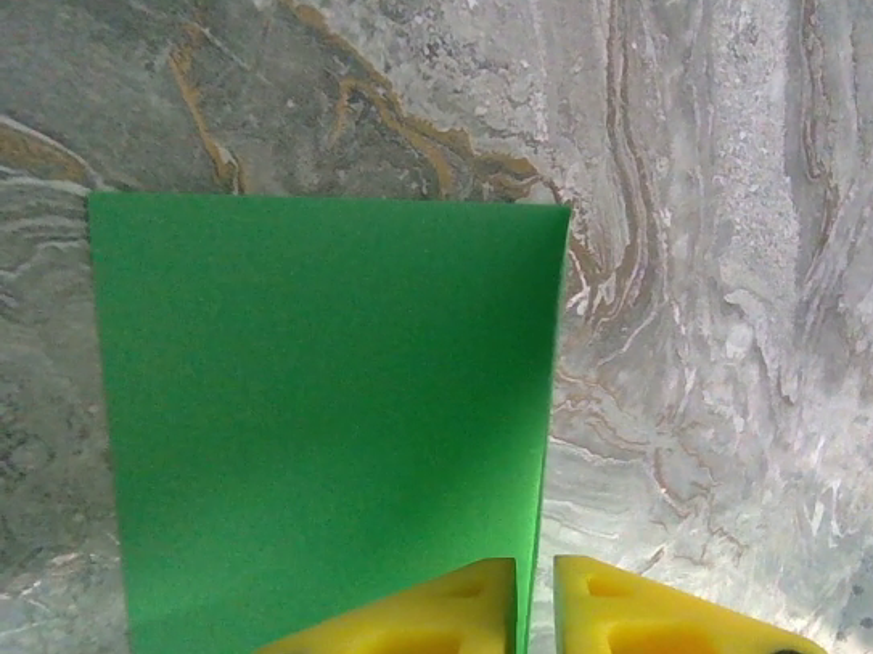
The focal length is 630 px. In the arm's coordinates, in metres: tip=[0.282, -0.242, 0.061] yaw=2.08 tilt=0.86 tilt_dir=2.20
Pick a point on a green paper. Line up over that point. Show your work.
Green paper: at (330, 367)
Spot straight below the gripper: (375, 494)
Offset right in the picture: about -0.005 m
Offset up in the picture: about 0.027 m
Picture right, in the arm's axes = (cos(yaw), sin(yaw)) = (cos(2.08), sin(2.08)) = (-0.487, 0.873)
Picture up, in the arm's axes = (-sin(yaw), cos(yaw)) = (-0.873, -0.487)
Move = offset right * picture right + offset up * picture up = -0.005 * (-0.487, 0.873) + 0.027 * (-0.873, -0.487) = (-0.021, -0.018) m
Target = tip + move = (0.282, -0.242) + (-0.021, -0.018) = (0.261, -0.260) m
Length of the move = sqrt((-0.021)^2 + (-0.018)^2) = 0.028 m
Lined up before moving (within 0.02 m)? 0.028 >= 0.02, so no
